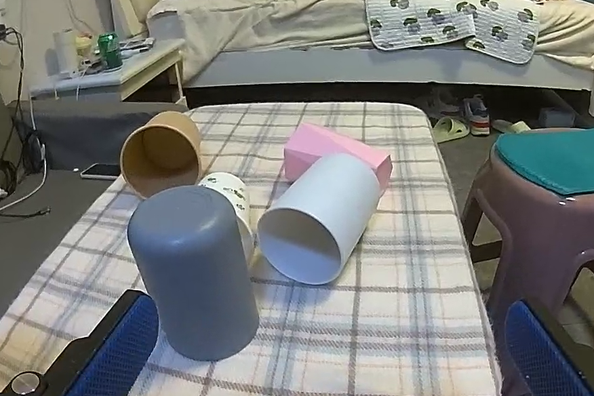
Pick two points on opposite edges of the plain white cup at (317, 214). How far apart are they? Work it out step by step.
Physical span ~ 11.7 cm
Endpoints: (284, 276), (350, 154)
Span in the image = sqrt((350 - 284)**2 + (276 - 154)**2) = 139 px
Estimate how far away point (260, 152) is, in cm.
52.3
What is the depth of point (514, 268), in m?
0.559
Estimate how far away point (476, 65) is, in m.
1.503
